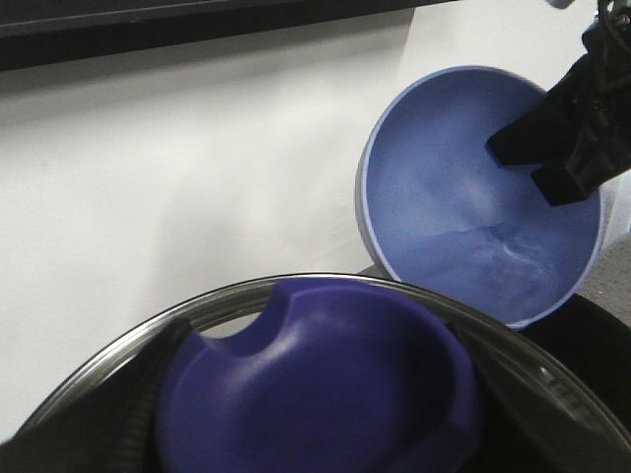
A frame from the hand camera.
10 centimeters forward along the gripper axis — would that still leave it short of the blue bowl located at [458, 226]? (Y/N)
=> Y.
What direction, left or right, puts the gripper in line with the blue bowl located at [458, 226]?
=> Right.
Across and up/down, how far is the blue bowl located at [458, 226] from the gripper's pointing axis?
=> Right: 10.3 centimeters / down: 5.4 centimeters.
